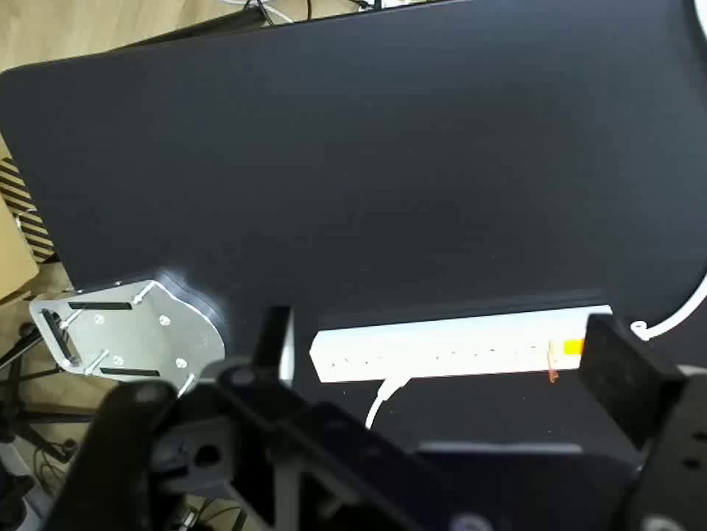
Which is farther from the spot the photo was taken from, pixel (618,404) or pixel (372,313)?
pixel (372,313)

Which is farther from the spot the photo was taken from, pixel (23,276) or pixel (40,208)?
pixel (23,276)

Which is farther from the spot the photo was taken from, pixel (15,258) or pixel (475,470)?
pixel (15,258)

